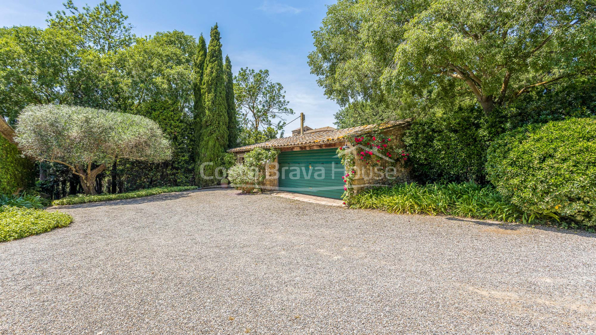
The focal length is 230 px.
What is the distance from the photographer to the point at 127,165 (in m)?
12.5

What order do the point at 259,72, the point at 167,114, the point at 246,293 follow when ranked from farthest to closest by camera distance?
the point at 259,72 > the point at 167,114 > the point at 246,293

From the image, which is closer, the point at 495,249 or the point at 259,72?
the point at 495,249

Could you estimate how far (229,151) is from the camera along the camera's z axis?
14281 mm

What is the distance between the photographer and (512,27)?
5.31 metres

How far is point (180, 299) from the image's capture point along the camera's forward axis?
96.0 inches

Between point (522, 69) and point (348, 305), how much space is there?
24.8ft

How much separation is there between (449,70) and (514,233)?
5199mm

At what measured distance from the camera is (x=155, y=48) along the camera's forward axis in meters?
14.1

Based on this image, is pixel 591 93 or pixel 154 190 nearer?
pixel 591 93

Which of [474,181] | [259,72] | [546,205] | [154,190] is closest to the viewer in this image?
[546,205]

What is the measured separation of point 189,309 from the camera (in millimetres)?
2270

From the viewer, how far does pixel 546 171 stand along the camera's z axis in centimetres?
442

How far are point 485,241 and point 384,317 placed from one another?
10.5 ft

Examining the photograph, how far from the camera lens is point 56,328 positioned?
6.64 feet

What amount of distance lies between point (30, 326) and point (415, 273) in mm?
4096

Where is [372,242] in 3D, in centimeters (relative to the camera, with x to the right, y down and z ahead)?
(138, 139, 417)

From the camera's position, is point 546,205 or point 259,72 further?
point 259,72

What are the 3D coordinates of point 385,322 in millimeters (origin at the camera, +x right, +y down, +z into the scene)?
(791, 1402, 2029)

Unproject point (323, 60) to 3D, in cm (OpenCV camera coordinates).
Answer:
(134, -558, 1169)

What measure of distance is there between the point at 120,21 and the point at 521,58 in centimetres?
2286

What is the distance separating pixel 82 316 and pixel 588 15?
32.8 ft

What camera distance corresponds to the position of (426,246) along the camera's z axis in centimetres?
387
